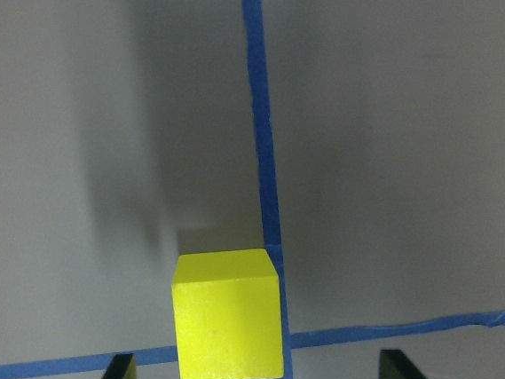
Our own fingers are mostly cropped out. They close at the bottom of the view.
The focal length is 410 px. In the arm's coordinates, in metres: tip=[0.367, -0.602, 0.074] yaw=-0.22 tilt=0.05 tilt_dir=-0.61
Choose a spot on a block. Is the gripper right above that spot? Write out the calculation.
Block: at (227, 328)
Going straight down, the gripper lands at: (247, 328)
Error right in the image ≈ -0.009 m
Error up in the image ≈ 0.000 m
Image right, in the arm's axes = (cos(yaw), sin(yaw)) = (cos(-0.22), sin(-0.22)) = (0.976, -0.218)
Image up, in the arm's axes = (-sin(yaw), cos(yaw)) = (0.218, 0.976)
Move = error right × image right + error up × image up = -0.009 × (0.976, -0.218) + 0.000 × (0.218, 0.976) = (-0.009, 0.002) m
Goal = tip + move = (0.367, -0.602) + (-0.009, 0.002) = (0.358, -0.600) m
Length of the move = √((-0.009)² + 0.002²) = 0.009 m
Lined up (within 0.02 m)? 0.009 < 0.02, so yes
